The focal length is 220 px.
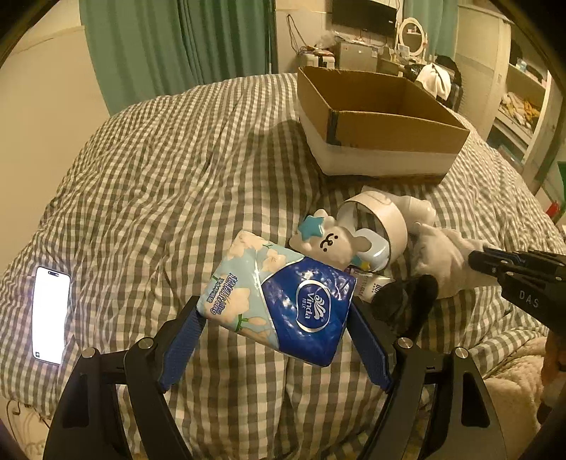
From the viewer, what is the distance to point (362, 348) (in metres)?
0.079

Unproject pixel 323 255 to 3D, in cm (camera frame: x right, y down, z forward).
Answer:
(4.4, 1.2, 19.4)

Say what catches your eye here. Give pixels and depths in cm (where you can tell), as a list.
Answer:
- lit phone (50,315)
- open cardboard box (381,120): 17.5 cm
- white plush toy (328,242): 19.3 cm
- tube (371,285): 20.3 cm

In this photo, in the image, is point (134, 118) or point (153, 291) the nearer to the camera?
point (153, 291)

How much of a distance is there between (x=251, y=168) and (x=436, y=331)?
0.964 feet

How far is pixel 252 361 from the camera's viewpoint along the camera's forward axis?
0.590ft

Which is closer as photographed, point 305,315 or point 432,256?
point 305,315

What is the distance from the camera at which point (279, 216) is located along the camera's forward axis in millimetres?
227

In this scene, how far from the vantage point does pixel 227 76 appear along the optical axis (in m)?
1.796

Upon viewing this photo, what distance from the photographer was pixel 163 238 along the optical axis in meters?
0.240

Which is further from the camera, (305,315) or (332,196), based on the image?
(332,196)

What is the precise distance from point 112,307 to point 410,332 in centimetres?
32.4

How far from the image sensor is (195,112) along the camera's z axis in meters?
0.419

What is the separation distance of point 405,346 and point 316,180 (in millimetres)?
241

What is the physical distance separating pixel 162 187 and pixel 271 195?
0.186m

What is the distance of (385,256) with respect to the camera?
0.614 ft

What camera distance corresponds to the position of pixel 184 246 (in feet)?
0.704

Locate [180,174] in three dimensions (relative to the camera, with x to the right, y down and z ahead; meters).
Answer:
(-0.150, -0.108, 0.312)
